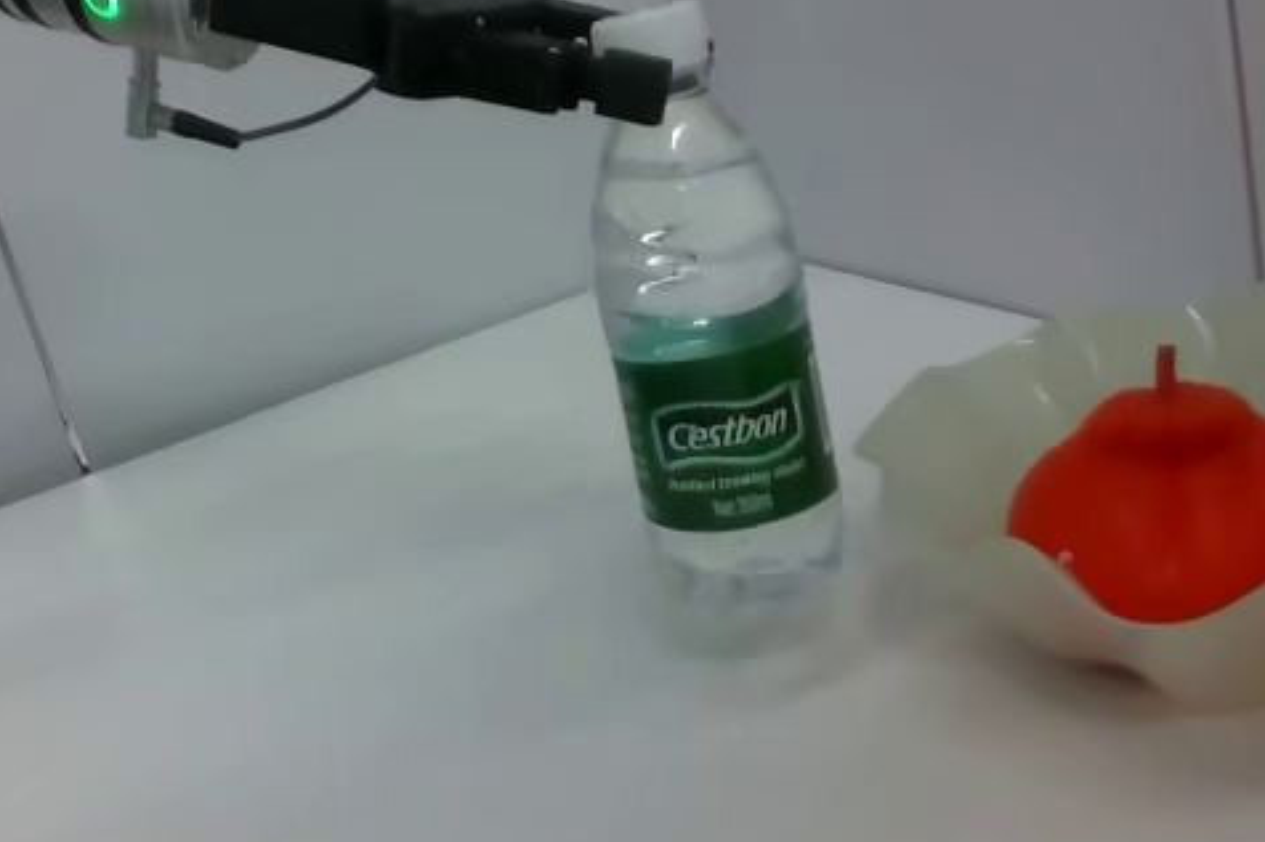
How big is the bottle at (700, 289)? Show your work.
Real size ≈ 21.3 cm
Endpoints: (645, 15), (775, 652)
Apparent size = √((775 - 645)² + (652 - 15)²) = 650 px
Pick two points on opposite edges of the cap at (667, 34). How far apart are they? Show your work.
Real size ≈ 3.3 cm
Endpoints: (593, 34), (708, 34)
Apparent size = 708 - 593 = 115 px
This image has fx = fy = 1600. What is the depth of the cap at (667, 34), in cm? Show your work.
Depth = focal length × real size / apparent size = 1600 × 3.3 / 115 = 45.9 cm
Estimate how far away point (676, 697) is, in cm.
51.7
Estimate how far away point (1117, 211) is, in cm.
67.5
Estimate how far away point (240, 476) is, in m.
0.823
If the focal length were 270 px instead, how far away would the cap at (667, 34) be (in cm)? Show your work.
Depth = focal length × real size / apparent size = 270 × 3.3 / 115 = 7.7 cm
